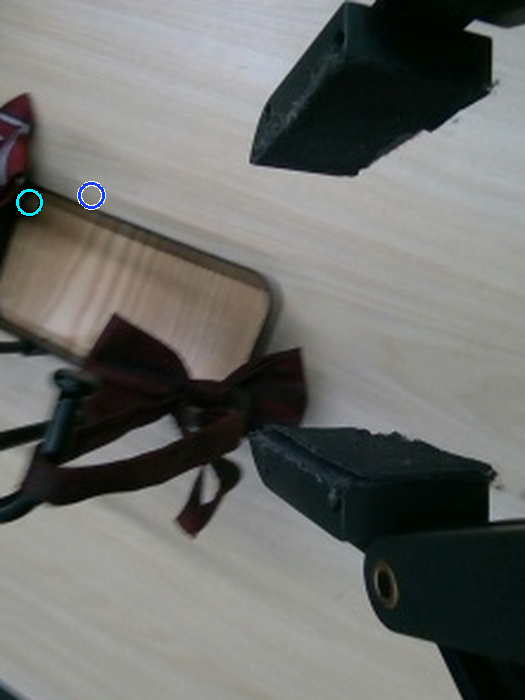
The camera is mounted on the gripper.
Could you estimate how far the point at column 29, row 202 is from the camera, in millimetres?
349 mm or so.

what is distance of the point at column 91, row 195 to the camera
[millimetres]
345 mm from the camera.

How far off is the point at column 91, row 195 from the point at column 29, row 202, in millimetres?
Best guess: 44 mm.

